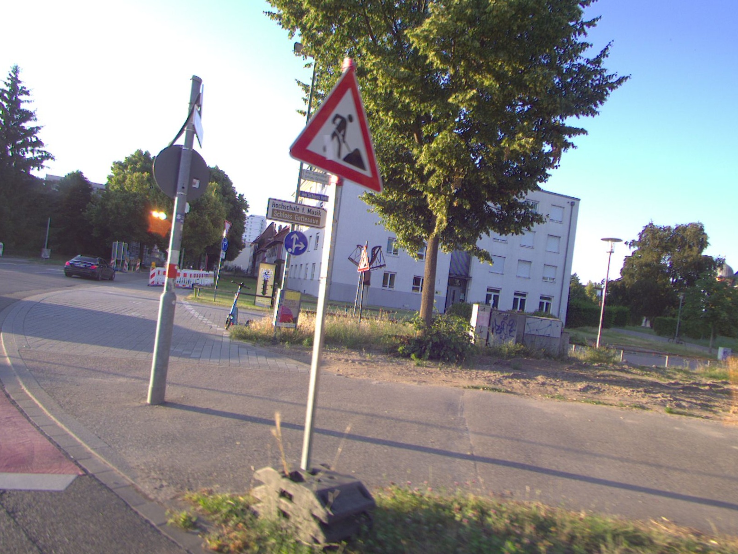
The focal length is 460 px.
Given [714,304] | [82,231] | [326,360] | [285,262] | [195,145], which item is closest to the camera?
[195,145]

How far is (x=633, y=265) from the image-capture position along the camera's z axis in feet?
224

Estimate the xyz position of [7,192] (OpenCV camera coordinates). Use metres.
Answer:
(-36.96, -8.25, 47.73)

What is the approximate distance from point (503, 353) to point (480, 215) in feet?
13.3

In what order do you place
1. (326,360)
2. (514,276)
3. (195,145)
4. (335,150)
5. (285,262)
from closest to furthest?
(335,150) < (195,145) < (326,360) < (514,276) < (285,262)

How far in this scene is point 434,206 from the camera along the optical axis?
9.62 meters

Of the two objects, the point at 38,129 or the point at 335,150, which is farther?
the point at 38,129

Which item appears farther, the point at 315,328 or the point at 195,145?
the point at 315,328

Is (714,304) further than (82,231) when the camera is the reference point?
No

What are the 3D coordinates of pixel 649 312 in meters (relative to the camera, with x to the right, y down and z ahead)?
(41.59, 5.02, 66.34)

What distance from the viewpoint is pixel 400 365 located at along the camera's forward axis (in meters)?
9.72

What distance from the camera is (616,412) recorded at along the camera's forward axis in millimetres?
7320

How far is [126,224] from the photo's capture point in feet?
200

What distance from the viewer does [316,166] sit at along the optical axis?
2785 mm

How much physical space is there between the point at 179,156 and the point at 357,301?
1135 inches

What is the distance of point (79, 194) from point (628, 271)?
84.1 meters

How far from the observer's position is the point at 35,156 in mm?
50274

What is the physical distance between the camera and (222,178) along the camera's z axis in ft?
242

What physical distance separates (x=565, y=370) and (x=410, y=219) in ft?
18.8

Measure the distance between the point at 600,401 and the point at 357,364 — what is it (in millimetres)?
4604

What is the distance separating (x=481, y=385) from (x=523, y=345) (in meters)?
6.28

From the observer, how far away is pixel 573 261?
43.0 m

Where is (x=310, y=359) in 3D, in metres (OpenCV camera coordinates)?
(-1.19, 1.63, 9.27)
